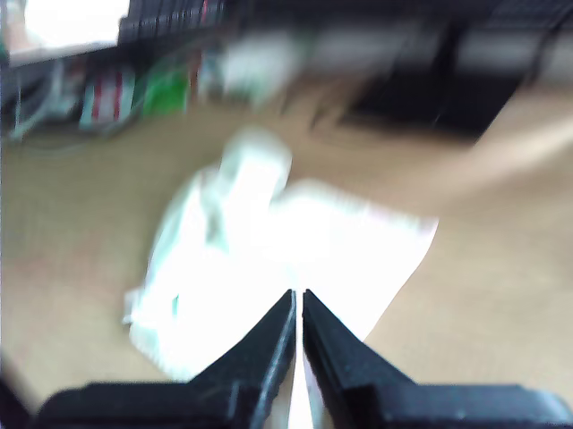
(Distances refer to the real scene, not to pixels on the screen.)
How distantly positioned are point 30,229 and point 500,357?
0.520 meters

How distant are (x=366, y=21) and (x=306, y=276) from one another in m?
0.317

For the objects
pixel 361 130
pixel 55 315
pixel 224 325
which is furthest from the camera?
pixel 361 130

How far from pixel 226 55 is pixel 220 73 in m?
0.037

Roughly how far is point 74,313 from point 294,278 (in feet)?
0.682

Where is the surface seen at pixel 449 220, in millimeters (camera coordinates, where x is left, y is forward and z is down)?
(-136, 352, 3)

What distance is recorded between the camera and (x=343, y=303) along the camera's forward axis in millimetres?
311

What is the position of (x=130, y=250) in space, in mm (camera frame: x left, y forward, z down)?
(169, 424, 35)

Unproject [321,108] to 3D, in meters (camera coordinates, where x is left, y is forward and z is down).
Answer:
(-0.041, 0.565, -0.151)

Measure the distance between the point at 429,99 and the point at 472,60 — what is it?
0.360ft

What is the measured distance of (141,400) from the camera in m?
0.054

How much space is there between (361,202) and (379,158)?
7.5 centimetres

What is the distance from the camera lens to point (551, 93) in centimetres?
46.7

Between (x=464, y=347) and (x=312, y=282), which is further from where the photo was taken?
(x=312, y=282)

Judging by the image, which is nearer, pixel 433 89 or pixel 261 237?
pixel 261 237

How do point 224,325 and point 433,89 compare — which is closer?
point 224,325

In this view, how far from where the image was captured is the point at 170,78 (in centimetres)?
70.2

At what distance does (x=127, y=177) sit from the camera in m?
0.542

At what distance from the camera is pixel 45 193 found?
56.1 cm

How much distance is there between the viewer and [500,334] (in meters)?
0.266

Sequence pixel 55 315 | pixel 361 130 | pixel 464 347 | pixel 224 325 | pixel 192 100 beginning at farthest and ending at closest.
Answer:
pixel 192 100, pixel 361 130, pixel 55 315, pixel 224 325, pixel 464 347

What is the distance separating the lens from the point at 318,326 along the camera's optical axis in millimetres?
102

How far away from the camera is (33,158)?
657 mm
